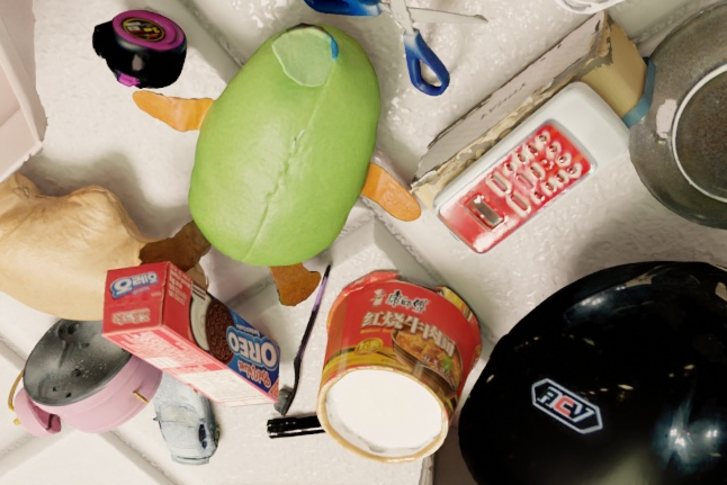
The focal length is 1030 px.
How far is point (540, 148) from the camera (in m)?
0.673
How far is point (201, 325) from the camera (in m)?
0.822
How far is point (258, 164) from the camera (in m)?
0.716
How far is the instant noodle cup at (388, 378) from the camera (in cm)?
86.5
